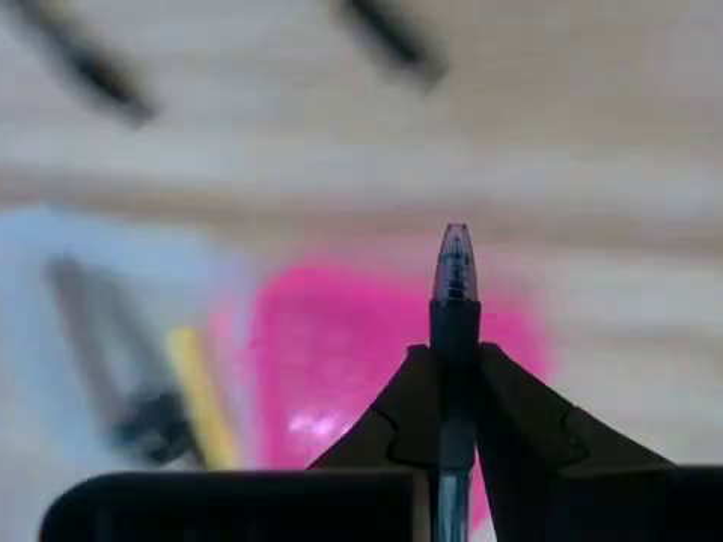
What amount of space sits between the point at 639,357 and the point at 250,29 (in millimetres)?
216

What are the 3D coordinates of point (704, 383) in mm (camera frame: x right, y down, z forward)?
(164, 54, 218)

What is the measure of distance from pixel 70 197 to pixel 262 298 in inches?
4.00

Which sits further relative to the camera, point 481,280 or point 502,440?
point 481,280

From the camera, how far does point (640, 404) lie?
0.767ft

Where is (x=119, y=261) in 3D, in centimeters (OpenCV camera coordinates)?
(-12.2, -0.5, 25.8)

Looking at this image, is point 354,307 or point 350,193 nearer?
point 350,193

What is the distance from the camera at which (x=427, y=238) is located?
0.209m

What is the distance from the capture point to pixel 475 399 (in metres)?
0.091

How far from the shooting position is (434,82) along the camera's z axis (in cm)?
17.2

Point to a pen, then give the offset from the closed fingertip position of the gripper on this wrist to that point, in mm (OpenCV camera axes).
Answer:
(455,286), offset (-2, -17, -15)

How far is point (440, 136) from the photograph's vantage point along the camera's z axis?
0.183 meters

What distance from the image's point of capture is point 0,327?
315 millimetres

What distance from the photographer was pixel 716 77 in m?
0.149

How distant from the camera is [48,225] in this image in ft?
0.839

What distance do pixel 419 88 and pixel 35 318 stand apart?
0.862 ft

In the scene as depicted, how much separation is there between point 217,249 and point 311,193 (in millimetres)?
60

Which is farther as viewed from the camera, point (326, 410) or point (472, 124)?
point (326, 410)
